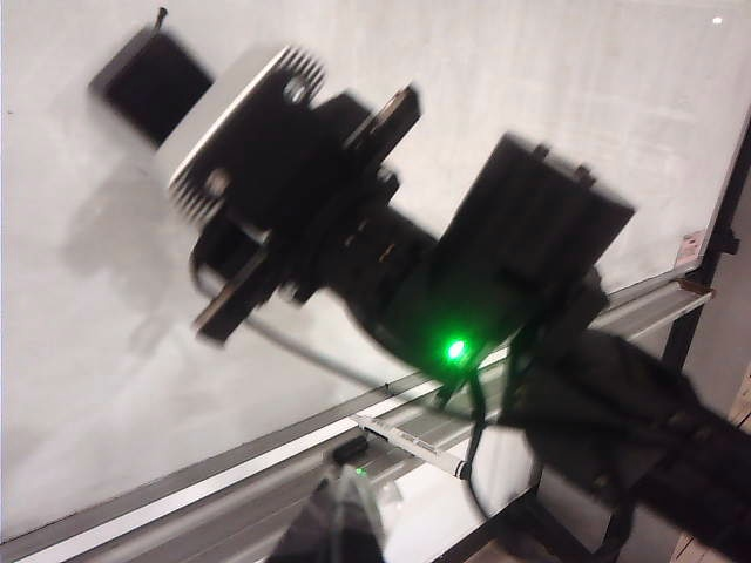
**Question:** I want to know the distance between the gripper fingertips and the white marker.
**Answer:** approx. 39.3 cm

